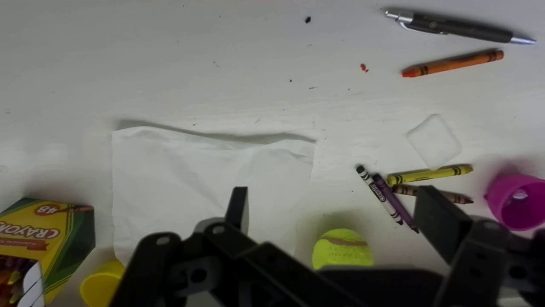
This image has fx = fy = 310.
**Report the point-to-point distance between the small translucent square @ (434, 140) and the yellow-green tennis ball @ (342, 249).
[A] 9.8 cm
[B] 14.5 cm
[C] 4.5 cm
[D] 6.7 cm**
B

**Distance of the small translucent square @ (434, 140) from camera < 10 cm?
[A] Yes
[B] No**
B

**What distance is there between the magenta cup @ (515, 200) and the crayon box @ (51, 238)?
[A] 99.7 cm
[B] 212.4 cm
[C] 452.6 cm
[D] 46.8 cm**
D

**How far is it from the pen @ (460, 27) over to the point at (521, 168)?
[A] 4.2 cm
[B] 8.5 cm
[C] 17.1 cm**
C

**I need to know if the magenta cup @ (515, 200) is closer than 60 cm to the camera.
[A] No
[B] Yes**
B

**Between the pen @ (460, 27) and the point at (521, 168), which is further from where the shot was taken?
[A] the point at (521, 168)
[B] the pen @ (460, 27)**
A

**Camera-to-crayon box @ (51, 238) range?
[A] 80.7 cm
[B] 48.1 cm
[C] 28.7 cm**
C

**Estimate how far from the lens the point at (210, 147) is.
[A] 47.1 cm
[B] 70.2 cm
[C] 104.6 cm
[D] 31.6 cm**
D

